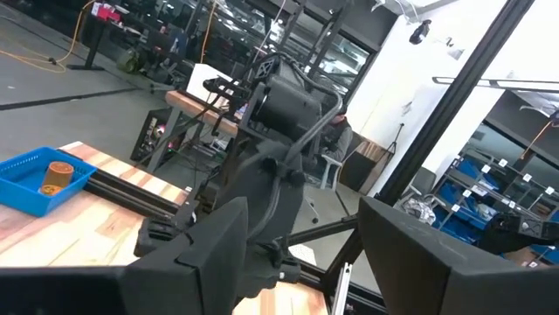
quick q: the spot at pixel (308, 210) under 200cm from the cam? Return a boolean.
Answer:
false
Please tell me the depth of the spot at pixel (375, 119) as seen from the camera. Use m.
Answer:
4.391m
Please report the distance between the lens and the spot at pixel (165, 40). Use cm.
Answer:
389.8cm
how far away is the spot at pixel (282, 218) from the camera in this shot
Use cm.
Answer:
22.4cm
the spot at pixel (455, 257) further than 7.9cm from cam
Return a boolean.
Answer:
false
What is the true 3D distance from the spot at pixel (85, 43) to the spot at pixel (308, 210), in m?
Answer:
4.105m
